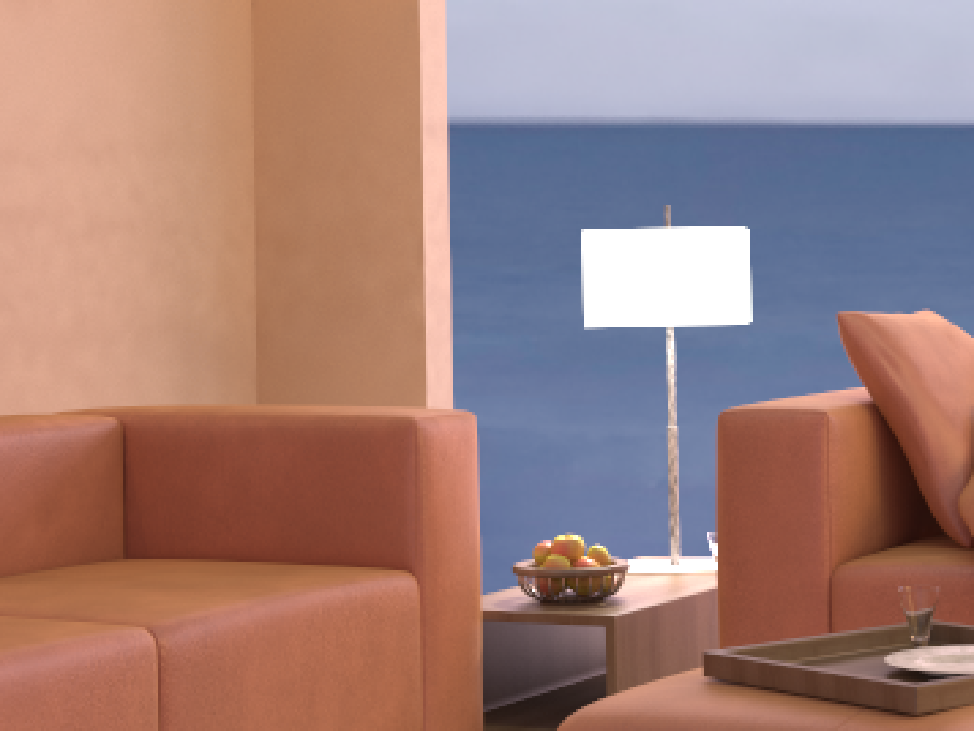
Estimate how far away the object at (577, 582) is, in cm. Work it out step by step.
Opposite edges: (513, 571), (628, 571)
Real span ≈ 23.0 cm
Span in pixels = 628 − 513 = 115 px
Focal length ≈ 2420 px
Depth = focal length × real span / span in pixels = 2420 × 23.0 / 115 = 484.0 cm
